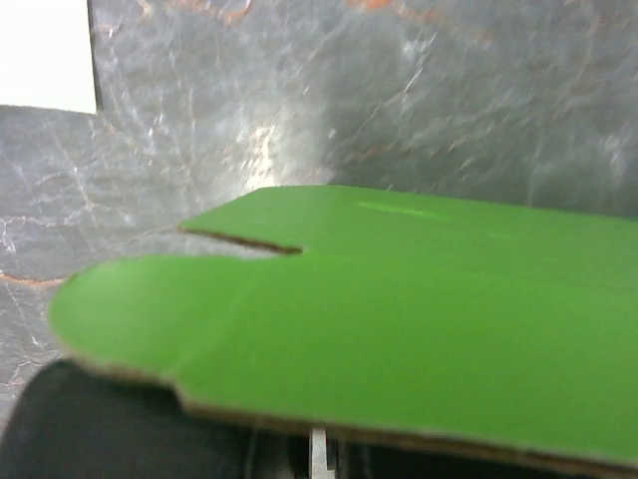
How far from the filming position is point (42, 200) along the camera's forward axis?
6.29 inches

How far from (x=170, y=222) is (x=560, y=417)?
151 mm

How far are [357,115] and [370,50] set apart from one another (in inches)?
0.84

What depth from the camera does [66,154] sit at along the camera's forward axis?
153 millimetres

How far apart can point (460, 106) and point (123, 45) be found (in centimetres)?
12.1

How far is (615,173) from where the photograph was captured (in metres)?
0.135

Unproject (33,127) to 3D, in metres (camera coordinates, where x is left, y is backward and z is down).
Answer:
(0.114, -0.151, -0.044)

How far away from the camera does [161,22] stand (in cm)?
13.5

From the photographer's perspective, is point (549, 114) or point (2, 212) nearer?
point (549, 114)

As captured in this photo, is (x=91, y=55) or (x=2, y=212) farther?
(x=2, y=212)

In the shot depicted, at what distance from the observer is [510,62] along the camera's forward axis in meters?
0.128

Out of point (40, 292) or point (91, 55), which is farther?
point (40, 292)

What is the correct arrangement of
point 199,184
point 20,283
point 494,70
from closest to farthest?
point 494,70 < point 199,184 < point 20,283

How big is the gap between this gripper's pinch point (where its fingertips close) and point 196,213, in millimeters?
57

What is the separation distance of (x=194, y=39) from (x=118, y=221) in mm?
77

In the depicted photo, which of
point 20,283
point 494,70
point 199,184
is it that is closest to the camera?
point 494,70

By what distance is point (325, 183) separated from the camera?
146mm

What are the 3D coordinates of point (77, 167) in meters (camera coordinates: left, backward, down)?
(0.099, -0.154, -0.029)

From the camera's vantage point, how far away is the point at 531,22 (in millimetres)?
124

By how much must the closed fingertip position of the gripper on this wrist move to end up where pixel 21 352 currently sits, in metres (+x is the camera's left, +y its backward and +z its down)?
(0.143, -0.036, 0.034)

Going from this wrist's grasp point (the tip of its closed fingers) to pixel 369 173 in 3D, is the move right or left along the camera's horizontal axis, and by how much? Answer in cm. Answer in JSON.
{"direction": "right", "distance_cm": 1.9}

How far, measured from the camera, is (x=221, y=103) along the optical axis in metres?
0.141

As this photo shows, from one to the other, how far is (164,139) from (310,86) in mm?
59

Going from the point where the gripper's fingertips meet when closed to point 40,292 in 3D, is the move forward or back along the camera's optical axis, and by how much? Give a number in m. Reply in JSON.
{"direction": "forward", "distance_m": 0.025}

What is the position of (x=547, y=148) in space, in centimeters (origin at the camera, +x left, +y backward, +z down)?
(-7.8, -13.5, -3.2)

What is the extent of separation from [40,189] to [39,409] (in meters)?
0.160

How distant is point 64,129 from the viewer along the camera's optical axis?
150 millimetres
